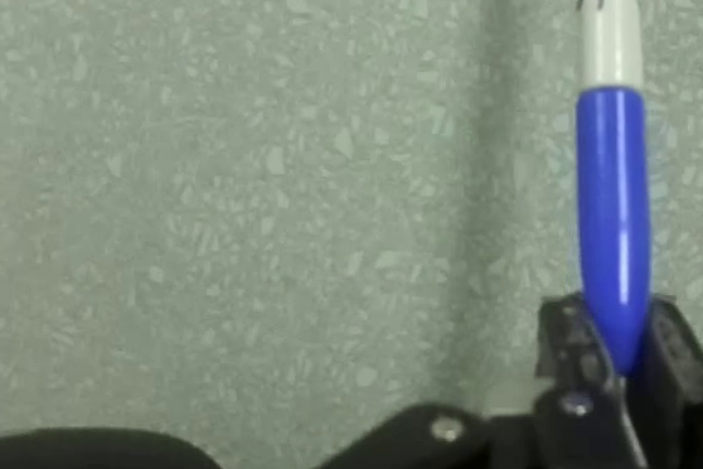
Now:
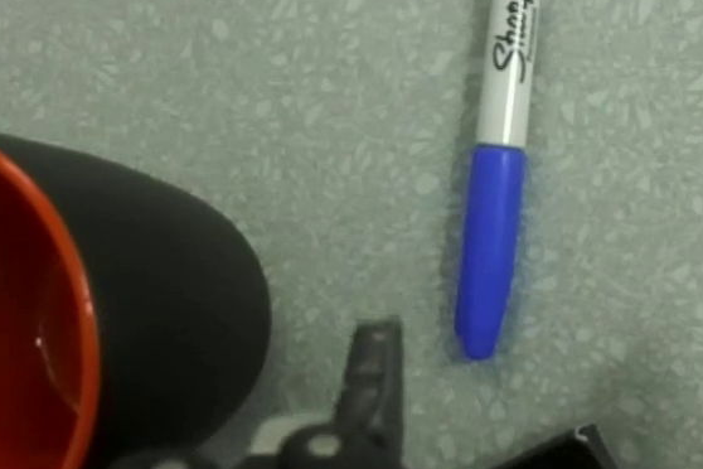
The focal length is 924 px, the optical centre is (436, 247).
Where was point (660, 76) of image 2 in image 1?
[548, 235]
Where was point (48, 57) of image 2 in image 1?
[12, 330]
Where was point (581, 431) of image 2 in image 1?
out of view
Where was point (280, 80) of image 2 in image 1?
[217, 308]
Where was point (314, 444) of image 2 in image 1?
on the gripper
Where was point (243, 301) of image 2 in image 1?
out of view
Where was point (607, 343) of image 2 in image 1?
out of view
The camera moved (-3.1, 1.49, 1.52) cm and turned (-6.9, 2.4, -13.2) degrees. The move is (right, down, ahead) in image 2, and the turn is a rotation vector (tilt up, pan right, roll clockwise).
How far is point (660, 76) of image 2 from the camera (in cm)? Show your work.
Match in image 1: (548, 235)
Lens distortion: small
Corrected for the turn = (548, 235) rotated by (6.9, -2.4, 13.2) degrees = (522, 146)
Shift in x = 522 - 660 = -138 px
Pixels from centre = 522 - 436 = 86 px
Depth = (focal length · move right - pixels from centre · move ahead) / shift = (924 · (-3.1) - 86 · 1.52) / (-138) = (-2864.4 - 130.72) / (-138) = -2995.12 / (-138) = 21.7 cm
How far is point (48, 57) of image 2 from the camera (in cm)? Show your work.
Match in image 1: (12, 330)
Lens distortion: small
Corrected for the turn = (12, 330) rotated by (6.9, -2.4, 13.2) degrees = (-32, 114)
Shift in x = -32 - 48 = -80 px
Pixels from centre = -32 - 436 = -468 px
Depth = (focal length · move right - pixels from centre · move ahead) / shift = (924 · (-3.1) - (-468) · 1.52) / (-80) = (-2864.4 - (-711.36)) / (-80) = -2153.04 / (-80) = 26.9 cm
